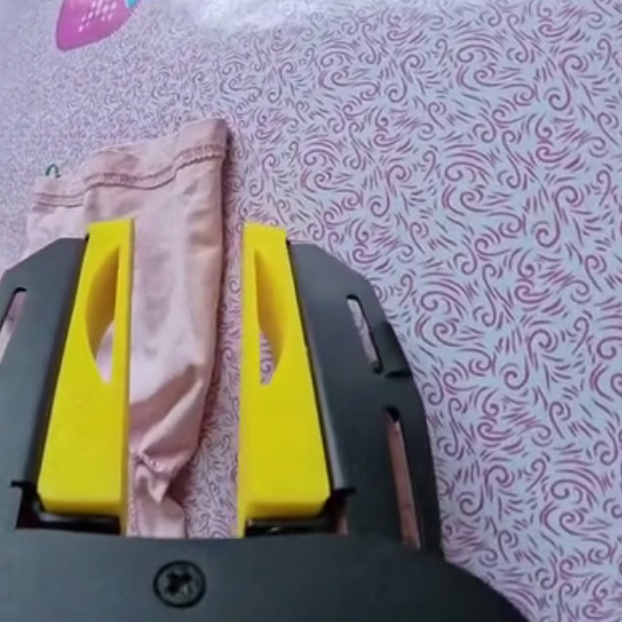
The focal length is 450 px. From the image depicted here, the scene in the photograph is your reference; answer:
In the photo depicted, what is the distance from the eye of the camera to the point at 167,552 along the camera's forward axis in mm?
51

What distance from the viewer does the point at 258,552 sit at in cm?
5.4

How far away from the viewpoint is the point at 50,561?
4.5 centimetres

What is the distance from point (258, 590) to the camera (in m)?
0.051

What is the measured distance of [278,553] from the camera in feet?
0.181

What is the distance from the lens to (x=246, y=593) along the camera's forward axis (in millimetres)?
50

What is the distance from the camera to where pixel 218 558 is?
53mm

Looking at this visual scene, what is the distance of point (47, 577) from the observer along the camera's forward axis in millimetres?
44
